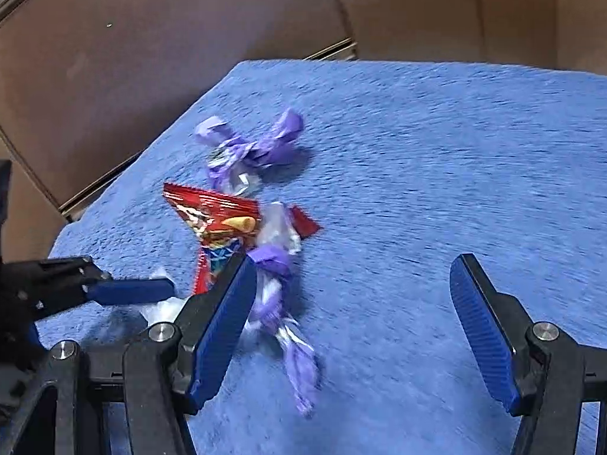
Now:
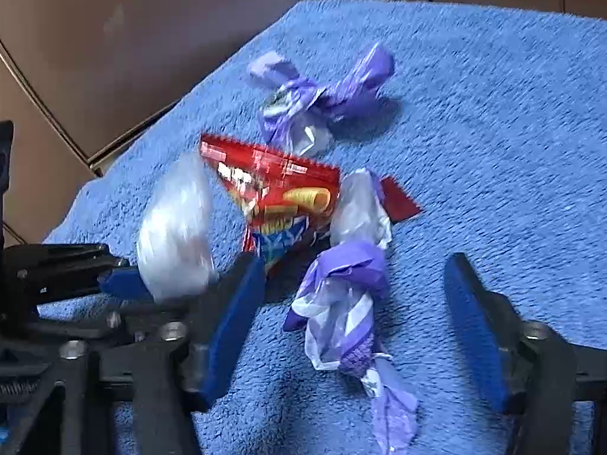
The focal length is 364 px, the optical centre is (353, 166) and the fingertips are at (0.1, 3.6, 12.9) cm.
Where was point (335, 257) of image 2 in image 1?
[254, 256]
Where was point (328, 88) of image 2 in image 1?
[255, 144]
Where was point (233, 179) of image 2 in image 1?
[188, 213]
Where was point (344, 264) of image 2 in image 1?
[259, 259]
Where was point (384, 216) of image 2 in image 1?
[294, 234]
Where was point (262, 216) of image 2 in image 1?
[209, 238]
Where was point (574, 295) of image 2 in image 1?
[434, 281]
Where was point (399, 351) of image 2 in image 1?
[305, 324]
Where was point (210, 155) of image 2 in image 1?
[171, 197]
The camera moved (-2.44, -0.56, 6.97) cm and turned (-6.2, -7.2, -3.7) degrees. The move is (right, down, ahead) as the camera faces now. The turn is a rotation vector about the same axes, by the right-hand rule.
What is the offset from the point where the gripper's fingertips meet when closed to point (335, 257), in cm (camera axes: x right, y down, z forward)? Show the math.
Match in image 1: (254, 256)
Lens distortion: too large to triangulate
Estimated depth ~ 11.6 cm
Right of the camera = (x - centre x) * depth / focal length = (335 - 353) * 11.6 / 364 = -0.6 cm
Down from the camera = (y - centre y) * depth / focal length = (257 - 166) * 11.6 / 364 = 2.9 cm
Offset = (right, down, depth) - fingertips = (-0.6, 2.9, 11.6) - (0.1, 3.6, 12.9) = (-0.7, -0.7, -1.3) cm
If I closed now, would that point be between the fingertips? maybe
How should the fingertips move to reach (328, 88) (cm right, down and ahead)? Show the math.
Match in image 1: (255, 144)
Lens distortion: too large to triangulate
Estimated depth ~ 20.7 cm
Right of the camera = (x - centre x) * depth / focal length = (328 - 353) * 20.7 / 364 = -1.4 cm
Down from the camera = (y - centre y) * depth / focal length = (88 - 166) * 20.7 / 364 = -4.4 cm
Offset = (right, down, depth) - fingertips = (-1.4, -4.4, 20.7) - (0.1, 3.6, 12.9) = (-1.5, -8.0, 7.8) cm
If I closed now, would that point be between the fingertips? no
